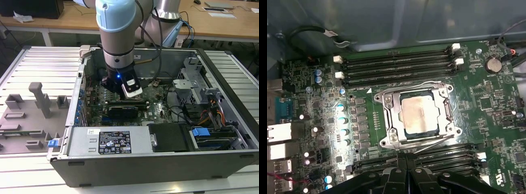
Q1. closer one? the spot at [274, 99] / the spot at [383, 49]
[a] the spot at [383, 49]
[b] the spot at [274, 99]
A1. [b] the spot at [274, 99]

Q2. What depth does the camera see the silver cpu cover @ [390, 117] at?
[a] 3.9 inches
[b] 28.6 inches
[c] 7.6 inches
[d] 14.7 inches
A2. [c] 7.6 inches

Q3. What distance separates the spot at [502, 35] from the camera?
[a] 8.2 inches
[b] 5.1 inches
A3. [a] 8.2 inches

Q4. Please compute the straight-line distance between the silver cpu cover @ [390, 117] and the spot at [383, 49].
[a] 3.6 inches
[b] 2.0 inches
A4. [a] 3.6 inches

